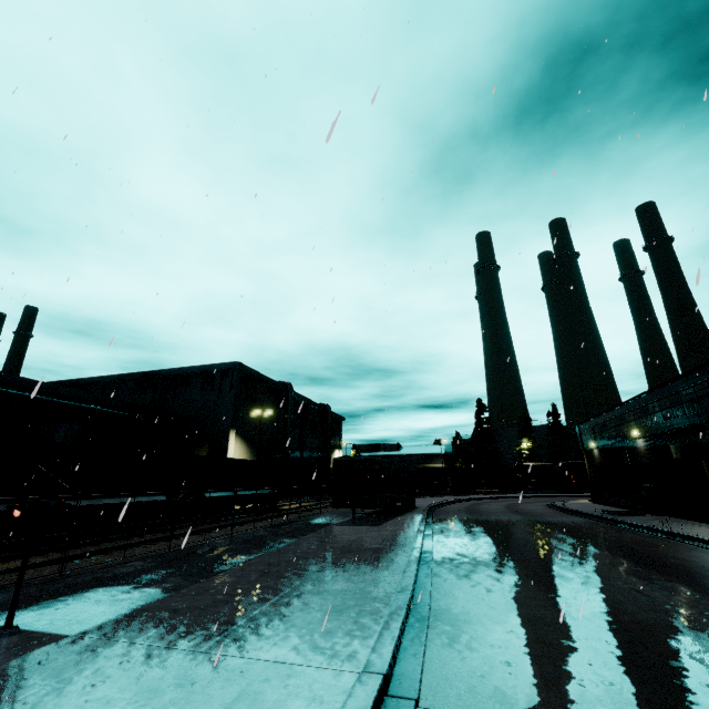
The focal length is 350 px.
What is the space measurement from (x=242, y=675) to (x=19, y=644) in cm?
401

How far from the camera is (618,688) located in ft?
15.6

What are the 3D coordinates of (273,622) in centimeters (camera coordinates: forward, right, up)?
(643, -148, -486)

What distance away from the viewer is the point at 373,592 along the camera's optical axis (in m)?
8.09

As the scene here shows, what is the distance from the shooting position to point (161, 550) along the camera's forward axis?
1347 cm

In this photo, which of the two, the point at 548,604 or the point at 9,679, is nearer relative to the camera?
the point at 9,679

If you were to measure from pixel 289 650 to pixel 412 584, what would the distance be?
13.8 feet

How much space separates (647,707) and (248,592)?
7248 millimetres

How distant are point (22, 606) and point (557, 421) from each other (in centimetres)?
8063

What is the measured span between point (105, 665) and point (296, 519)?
2108 centimetres

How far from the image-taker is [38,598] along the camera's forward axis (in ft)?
27.9

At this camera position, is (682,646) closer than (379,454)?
Yes

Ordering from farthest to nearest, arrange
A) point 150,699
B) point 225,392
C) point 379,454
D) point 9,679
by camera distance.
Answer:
point 379,454 > point 225,392 > point 9,679 > point 150,699

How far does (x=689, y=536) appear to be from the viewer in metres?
15.4

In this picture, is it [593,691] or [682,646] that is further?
[682,646]

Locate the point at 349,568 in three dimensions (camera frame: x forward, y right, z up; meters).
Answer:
(10.25, -0.14, -6.20)

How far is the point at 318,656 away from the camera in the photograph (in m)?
5.16

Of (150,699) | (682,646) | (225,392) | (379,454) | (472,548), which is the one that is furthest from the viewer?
(379,454)

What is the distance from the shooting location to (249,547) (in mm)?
15109

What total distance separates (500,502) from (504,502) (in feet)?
1.67

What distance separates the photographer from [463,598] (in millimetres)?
8414

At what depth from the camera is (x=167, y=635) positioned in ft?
19.4

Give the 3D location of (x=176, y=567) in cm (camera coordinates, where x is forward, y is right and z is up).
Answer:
(1158, -581, -696)
